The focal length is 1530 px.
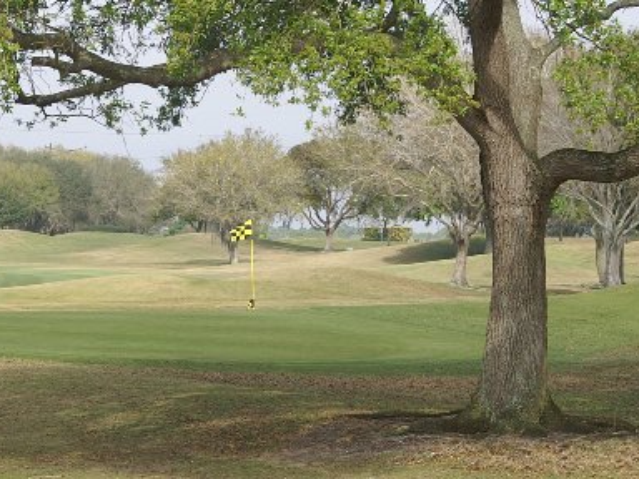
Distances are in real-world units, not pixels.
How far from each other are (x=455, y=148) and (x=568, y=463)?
48381 millimetres

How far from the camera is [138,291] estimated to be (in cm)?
5342

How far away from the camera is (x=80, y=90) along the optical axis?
53.5 feet

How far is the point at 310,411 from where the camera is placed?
16849 millimetres

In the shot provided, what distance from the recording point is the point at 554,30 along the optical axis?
1387 centimetres

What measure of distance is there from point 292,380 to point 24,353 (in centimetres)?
562

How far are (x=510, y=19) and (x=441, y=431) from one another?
3.98 meters

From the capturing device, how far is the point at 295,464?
1352 centimetres

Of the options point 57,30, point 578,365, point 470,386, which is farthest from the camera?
point 578,365

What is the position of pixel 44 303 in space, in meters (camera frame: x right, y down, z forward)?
(-9.06, 2.12, 49.80)

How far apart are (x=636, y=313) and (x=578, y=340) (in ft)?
23.2

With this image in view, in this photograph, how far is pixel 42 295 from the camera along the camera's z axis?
175 feet

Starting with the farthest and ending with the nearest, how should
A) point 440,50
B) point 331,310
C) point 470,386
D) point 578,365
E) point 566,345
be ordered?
point 331,310 → point 566,345 → point 578,365 → point 470,386 → point 440,50

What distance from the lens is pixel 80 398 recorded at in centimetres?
1874

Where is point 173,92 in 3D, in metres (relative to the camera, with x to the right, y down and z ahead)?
(-1.67, -1.69, 17.48)

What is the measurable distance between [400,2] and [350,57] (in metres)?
0.79

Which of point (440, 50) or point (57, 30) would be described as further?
point (57, 30)

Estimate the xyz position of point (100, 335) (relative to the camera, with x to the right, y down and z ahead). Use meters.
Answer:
(-4.47, 1.96, 31.00)

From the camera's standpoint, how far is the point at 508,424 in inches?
571

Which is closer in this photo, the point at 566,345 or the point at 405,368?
the point at 405,368

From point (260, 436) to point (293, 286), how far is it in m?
42.8

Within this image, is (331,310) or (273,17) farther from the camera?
(331,310)

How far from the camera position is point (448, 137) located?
2371 inches
